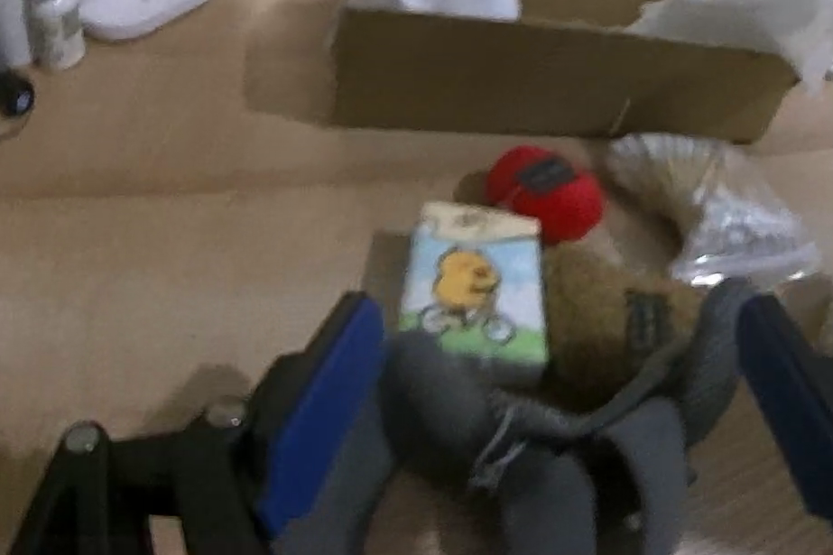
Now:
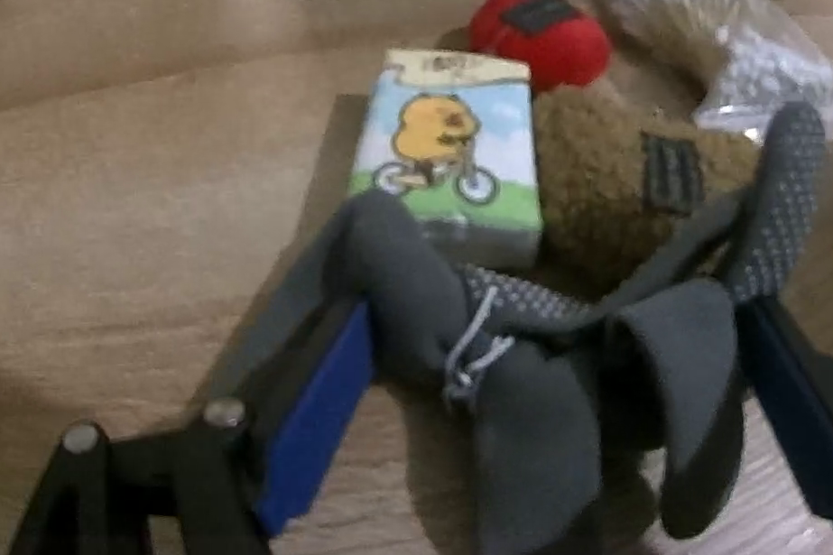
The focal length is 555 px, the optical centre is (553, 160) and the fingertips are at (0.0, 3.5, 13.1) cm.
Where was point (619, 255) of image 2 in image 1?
[606, 383]
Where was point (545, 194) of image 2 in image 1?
[551, 336]
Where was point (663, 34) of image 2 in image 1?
[650, 187]
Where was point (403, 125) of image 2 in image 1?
[441, 274]
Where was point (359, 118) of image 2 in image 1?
[402, 262]
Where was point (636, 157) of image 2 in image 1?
[621, 311]
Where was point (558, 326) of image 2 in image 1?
[561, 432]
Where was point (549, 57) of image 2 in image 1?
[554, 215]
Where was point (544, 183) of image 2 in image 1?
[550, 327]
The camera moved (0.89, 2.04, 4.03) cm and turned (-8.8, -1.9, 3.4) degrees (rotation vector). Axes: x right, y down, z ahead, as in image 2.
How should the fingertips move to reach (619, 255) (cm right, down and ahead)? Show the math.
Same point in image 1: (606, 383)
Lens distortion: too large to triangulate
Depth ≈ 13.2 cm
Right of the camera = (x − centre x) × depth ÷ focal length = (619 − 553) × 13.2 ÷ 555 = 1.6 cm
Down from the camera = (y − centre y) × depth ÷ focal length = (255 − 160) × 13.2 ÷ 555 = 2.3 cm
From the fingertips = (right, down, depth) − fingertips = (1.6, 2.3, 13.2) − (0.0, 3.5, 13.1) = (1.6, -1.2, 0.1) cm
Between the fingers? maybe
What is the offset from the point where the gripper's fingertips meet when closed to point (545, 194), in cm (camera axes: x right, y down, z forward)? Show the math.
Same point in image 1: (551, 336)
Lens distortion: too large to triangulate
Depth ≈ 13.8 cm
Right of the camera = (x − centre x) × depth ÷ focal length = (545 − 553) × 13.8 ÷ 555 = -0.2 cm
Down from the camera = (y − centre y) × depth ÷ focal length = (194 − 160) × 13.8 ÷ 555 = 0.8 cm
From the fingertips = (right, down, depth) − fingertips = (-0.2, 0.8, 13.8) − (0.0, 3.5, 13.1) = (-0.2, -2.7, 0.7) cm
Between the fingers? no
